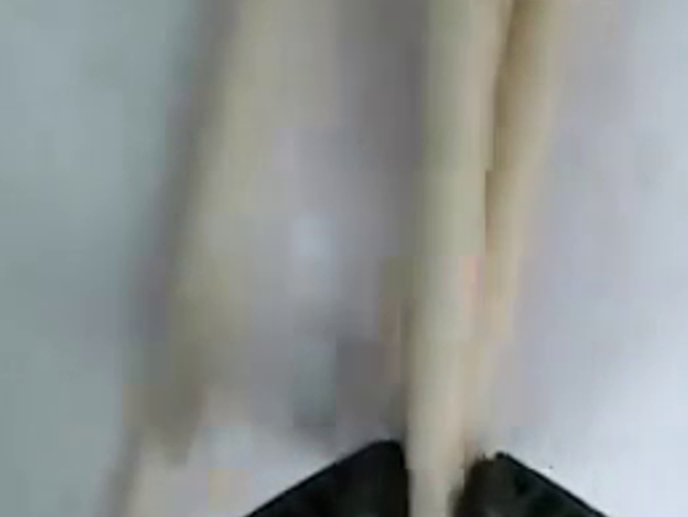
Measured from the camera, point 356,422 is 0.14 m away.
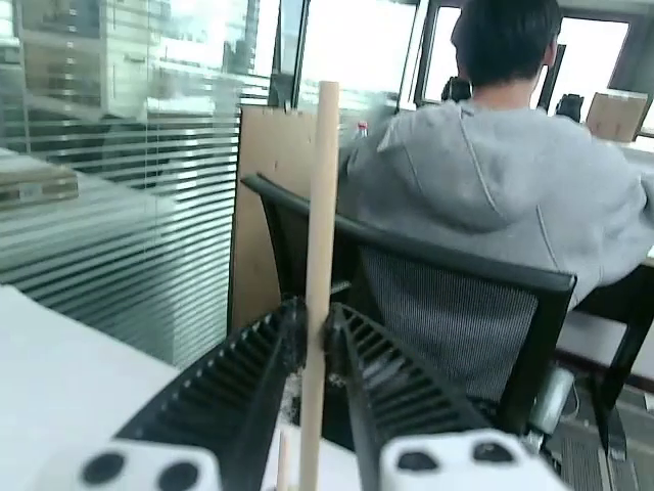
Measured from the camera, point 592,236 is 0.66 m away.
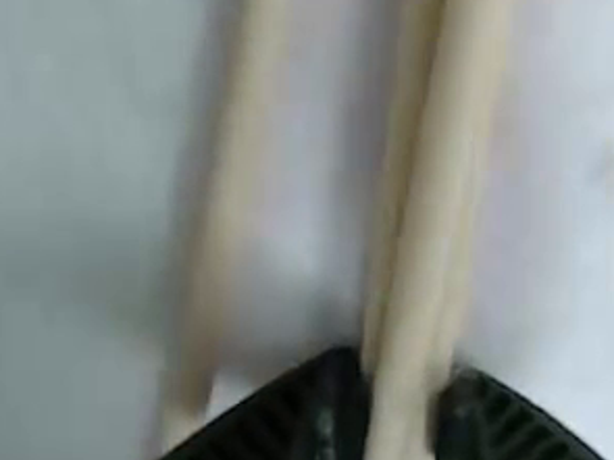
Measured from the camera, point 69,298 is 0.15 m away.
